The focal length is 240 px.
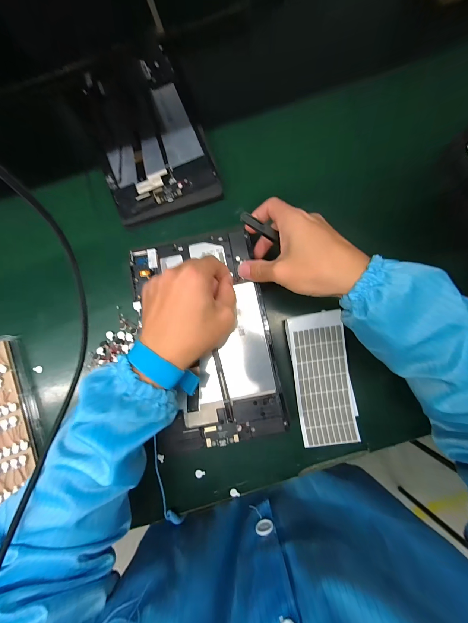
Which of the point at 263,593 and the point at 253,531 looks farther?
the point at 253,531

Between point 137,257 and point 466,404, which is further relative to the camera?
point 137,257

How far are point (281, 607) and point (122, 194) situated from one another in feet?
1.527

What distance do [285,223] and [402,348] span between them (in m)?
0.148

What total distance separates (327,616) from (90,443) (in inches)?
7.99

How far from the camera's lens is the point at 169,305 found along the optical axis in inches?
8.23

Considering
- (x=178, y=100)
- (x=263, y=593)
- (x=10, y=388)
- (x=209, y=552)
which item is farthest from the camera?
(x=178, y=100)

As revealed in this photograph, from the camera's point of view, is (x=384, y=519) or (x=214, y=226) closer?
(x=384, y=519)

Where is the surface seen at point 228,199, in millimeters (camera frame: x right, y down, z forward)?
(-9, -170, 370)

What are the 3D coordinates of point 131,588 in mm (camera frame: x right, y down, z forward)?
(-92, 247, 219)

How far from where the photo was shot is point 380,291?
192mm

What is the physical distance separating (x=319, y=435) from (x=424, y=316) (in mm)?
203

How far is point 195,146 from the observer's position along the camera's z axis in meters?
0.350

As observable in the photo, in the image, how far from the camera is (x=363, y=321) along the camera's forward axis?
0.202 m

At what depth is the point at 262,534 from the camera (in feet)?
0.849

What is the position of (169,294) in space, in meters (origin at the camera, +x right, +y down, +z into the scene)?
(-0.055, -0.015, 0.210)

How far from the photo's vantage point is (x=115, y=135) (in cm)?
35.9

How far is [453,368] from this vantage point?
7.63 inches

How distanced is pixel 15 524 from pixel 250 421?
208mm

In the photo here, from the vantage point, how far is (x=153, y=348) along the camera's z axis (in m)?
0.206

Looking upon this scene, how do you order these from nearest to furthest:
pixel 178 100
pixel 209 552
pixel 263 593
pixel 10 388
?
1. pixel 263 593
2. pixel 209 552
3. pixel 10 388
4. pixel 178 100

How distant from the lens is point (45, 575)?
18.5cm

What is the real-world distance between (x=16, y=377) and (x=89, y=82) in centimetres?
44.2
